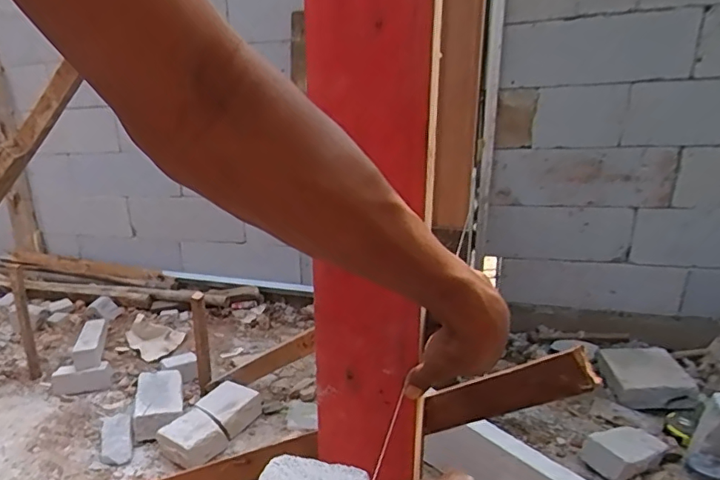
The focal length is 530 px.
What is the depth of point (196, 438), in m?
1.32
